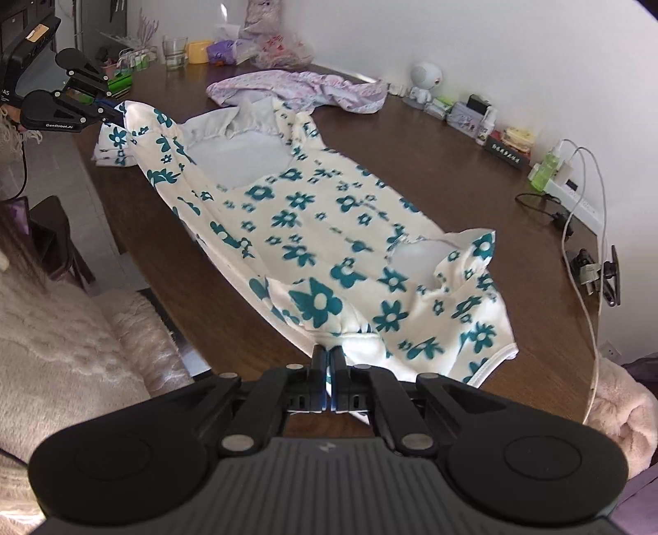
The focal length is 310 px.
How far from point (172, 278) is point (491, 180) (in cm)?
43.0

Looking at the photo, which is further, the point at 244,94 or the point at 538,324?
the point at 244,94

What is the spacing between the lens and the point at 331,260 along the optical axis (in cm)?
26.0

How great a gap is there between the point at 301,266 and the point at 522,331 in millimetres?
214

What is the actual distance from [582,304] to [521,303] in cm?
11.5

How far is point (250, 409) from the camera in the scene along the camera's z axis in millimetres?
68

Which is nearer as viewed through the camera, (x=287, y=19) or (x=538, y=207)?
(x=538, y=207)

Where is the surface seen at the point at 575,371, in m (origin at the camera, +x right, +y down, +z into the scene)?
(0.249, 0.094, 0.225)

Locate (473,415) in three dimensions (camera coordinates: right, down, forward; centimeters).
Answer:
(3.4, 3.2, 6.2)

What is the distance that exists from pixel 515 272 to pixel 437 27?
2.290 ft

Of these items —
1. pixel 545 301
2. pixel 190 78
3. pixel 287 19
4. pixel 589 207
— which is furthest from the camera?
pixel 287 19

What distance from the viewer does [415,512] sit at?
37 millimetres

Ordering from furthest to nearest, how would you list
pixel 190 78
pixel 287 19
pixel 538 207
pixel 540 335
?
pixel 287 19
pixel 190 78
pixel 538 207
pixel 540 335

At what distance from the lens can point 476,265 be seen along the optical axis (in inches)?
9.54

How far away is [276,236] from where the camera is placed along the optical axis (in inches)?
10.67

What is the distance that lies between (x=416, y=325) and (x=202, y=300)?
16.6 cm

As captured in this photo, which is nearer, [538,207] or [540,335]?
[540,335]

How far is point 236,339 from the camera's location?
0.694 feet

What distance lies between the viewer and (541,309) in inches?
10.41

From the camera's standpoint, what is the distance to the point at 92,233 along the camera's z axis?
1.16 m

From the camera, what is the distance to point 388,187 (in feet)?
1.11

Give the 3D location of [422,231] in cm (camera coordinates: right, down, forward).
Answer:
(9.3, -4.8, 29.4)

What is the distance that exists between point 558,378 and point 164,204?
431 millimetres
